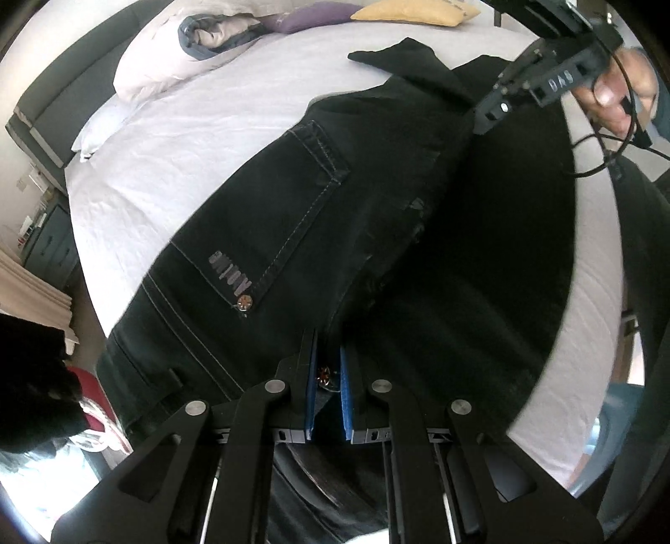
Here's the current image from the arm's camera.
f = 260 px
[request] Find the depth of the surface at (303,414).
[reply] Around 7 centimetres.
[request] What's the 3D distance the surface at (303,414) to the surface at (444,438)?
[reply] Around 4 centimetres.
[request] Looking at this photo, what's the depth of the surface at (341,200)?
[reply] Around 17 centimetres.
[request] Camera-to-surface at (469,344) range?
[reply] Around 14 centimetres.
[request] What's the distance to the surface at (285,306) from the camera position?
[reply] Around 15 centimetres.
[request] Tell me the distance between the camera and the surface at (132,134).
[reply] Around 54 centimetres.
